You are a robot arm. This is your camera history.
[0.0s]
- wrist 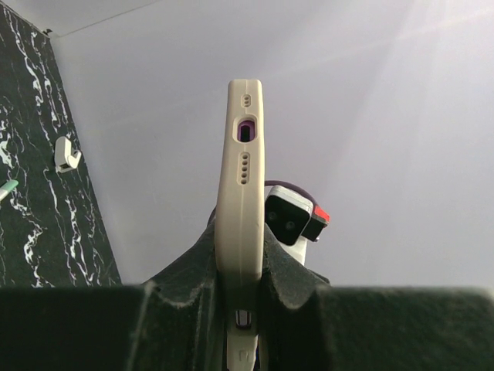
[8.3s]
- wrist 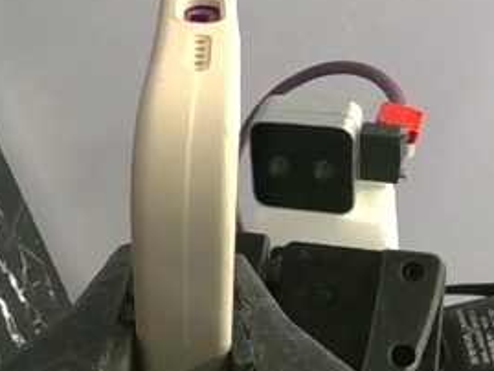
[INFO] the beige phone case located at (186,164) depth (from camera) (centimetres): 9.1
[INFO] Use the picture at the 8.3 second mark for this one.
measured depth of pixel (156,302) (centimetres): 9.4
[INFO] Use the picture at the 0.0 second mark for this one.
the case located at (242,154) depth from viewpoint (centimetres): 10.2
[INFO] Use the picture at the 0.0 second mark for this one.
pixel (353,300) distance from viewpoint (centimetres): 3.3
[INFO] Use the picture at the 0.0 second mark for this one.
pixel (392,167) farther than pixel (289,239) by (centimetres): 41.8
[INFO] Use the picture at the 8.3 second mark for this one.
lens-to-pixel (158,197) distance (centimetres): 9.1
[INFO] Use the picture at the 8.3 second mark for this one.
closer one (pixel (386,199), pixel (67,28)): pixel (386,199)
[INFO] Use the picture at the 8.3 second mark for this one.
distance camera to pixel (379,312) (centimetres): 27.7
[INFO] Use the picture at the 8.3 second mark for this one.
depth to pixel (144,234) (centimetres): 9.2
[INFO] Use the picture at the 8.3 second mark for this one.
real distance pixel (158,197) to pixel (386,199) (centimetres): 24.3
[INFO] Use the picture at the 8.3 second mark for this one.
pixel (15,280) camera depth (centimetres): 69.2
